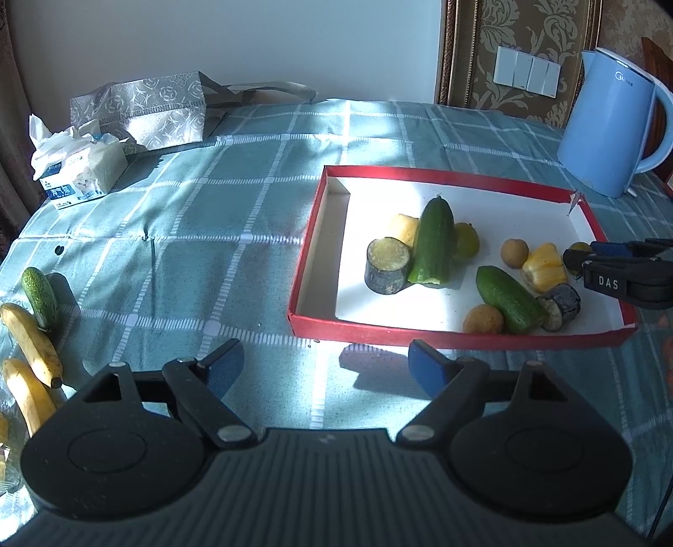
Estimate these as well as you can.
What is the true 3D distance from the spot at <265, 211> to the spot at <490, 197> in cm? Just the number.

25.1

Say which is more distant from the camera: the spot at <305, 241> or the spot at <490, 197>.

spot at <490, 197>

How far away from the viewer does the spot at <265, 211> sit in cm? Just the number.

32.8

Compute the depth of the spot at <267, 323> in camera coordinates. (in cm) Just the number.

24.1

